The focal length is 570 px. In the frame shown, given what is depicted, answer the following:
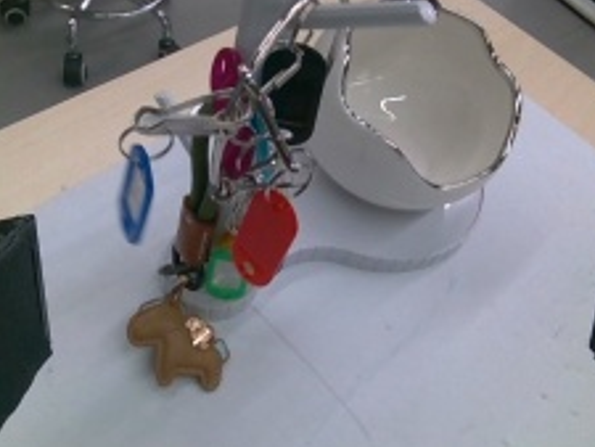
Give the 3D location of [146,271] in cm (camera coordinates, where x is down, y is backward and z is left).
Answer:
(2.7, -32.7, 8.8)

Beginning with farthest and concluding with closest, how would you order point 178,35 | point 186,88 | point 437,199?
point 178,35, point 186,88, point 437,199

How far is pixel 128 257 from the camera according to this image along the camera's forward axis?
0.329 m

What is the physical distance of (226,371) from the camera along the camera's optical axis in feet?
1.008

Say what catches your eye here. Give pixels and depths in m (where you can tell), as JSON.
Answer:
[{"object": "blue tag", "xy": [138, 194]}, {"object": "black fob", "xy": [294, 88], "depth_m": 0.191}, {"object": "red tag", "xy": [268, 236]}, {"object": "brown dog charm", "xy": [175, 342], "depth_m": 0.294}]

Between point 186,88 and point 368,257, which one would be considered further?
point 186,88

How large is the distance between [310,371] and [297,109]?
0.565ft

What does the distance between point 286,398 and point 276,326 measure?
0.133 feet

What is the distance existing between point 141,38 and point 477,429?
1.257 meters

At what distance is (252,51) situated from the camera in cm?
19.0

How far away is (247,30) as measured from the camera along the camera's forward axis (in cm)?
18.6

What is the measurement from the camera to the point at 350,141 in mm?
317

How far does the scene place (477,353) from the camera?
35.3cm

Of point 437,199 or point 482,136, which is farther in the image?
point 482,136

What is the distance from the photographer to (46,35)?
1.275 m

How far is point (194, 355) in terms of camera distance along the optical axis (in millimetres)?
297

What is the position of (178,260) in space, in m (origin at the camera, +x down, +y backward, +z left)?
(0.019, -0.295, 0.062)

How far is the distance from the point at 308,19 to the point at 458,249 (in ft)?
0.827
